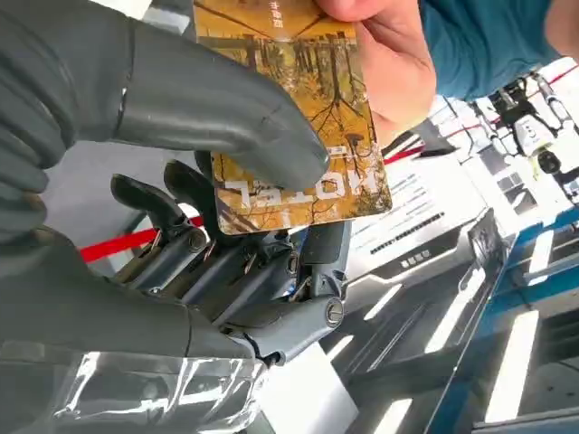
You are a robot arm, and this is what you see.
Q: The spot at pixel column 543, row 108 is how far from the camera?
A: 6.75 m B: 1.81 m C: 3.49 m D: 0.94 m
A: C
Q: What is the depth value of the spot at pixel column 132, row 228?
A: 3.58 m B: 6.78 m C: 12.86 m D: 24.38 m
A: A
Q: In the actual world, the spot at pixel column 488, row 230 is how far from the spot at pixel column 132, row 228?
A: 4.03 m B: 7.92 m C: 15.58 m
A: A
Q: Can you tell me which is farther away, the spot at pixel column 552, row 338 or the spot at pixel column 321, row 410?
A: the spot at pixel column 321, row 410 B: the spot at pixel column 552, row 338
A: A
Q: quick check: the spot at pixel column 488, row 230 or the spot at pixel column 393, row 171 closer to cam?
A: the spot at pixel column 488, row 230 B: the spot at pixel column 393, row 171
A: A
